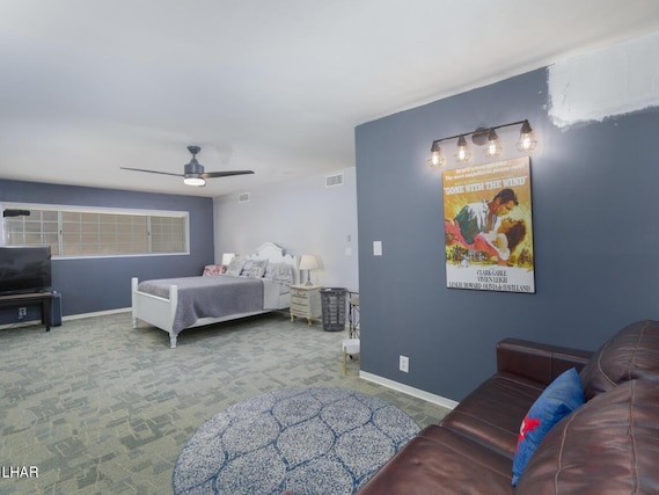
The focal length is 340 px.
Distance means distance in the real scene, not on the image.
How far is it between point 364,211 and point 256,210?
411 cm

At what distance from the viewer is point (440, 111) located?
8.69 feet

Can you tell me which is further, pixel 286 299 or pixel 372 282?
pixel 286 299

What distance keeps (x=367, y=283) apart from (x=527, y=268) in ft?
4.35

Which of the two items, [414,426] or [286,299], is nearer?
[414,426]

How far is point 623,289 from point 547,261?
1.30 ft

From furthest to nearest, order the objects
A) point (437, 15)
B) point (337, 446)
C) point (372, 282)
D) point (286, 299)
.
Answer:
1. point (286, 299)
2. point (372, 282)
3. point (337, 446)
4. point (437, 15)

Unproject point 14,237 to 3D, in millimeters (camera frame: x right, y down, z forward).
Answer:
(-5186, -172, 5530)

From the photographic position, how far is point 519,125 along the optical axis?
2274 millimetres

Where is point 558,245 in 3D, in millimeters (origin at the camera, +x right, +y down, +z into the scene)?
(1433, -15, 2160)

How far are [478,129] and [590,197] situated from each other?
829 millimetres

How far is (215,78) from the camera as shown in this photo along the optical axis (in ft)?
7.43

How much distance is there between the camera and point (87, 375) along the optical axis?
3373 millimetres

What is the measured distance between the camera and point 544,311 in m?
2.22

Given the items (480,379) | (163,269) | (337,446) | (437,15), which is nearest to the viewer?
(437,15)

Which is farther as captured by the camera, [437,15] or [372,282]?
[372,282]

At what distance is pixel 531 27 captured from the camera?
1.78 metres

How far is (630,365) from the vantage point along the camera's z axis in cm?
124

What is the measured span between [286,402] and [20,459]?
1.65 metres

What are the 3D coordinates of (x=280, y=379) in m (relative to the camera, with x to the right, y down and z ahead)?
(-0.46, 1.25, 3.23)

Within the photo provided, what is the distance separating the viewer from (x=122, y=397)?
2.89m

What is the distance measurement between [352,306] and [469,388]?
2.08 meters

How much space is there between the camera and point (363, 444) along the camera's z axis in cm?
206
